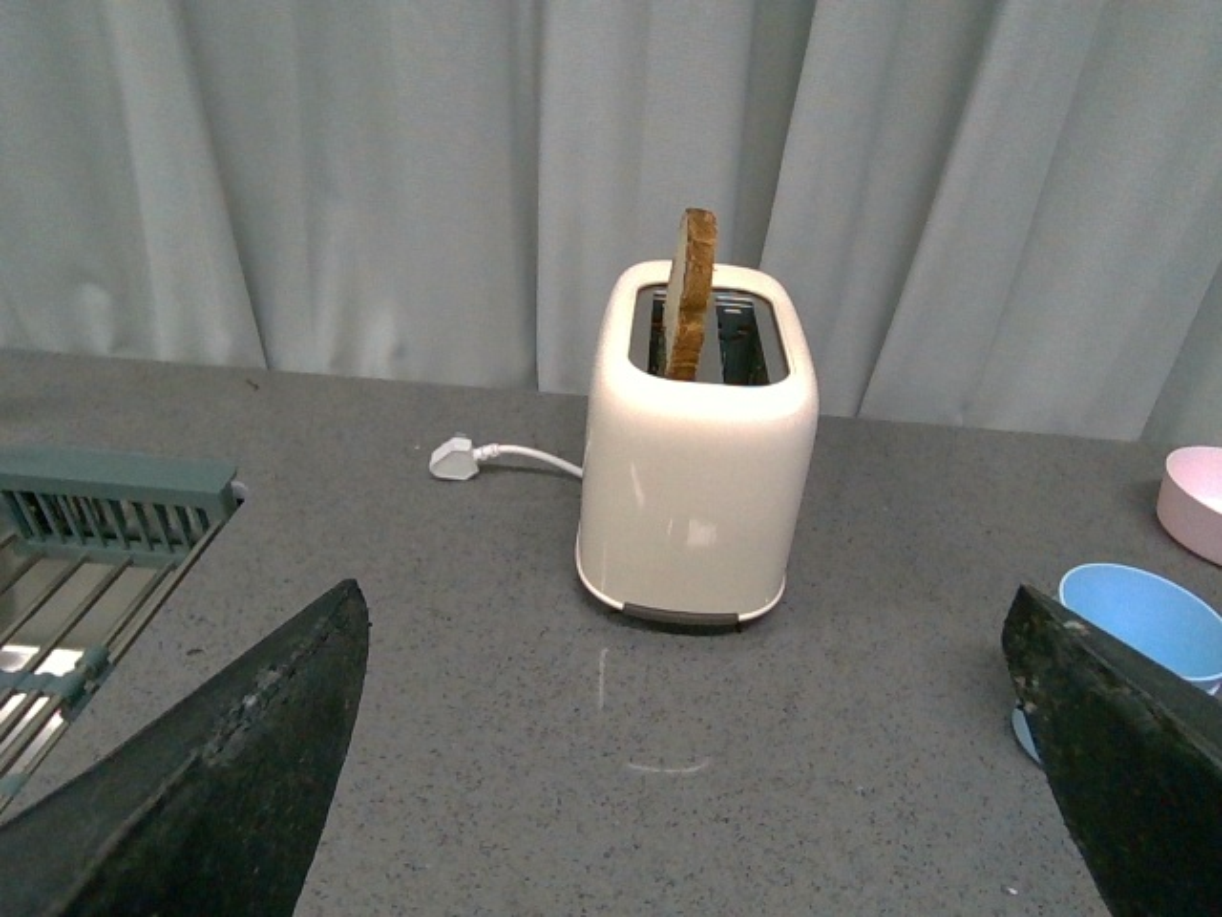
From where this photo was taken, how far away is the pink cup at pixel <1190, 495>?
56.6 cm.
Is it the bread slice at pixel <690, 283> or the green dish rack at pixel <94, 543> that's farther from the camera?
The green dish rack.
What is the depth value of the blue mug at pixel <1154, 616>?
41.0 cm.
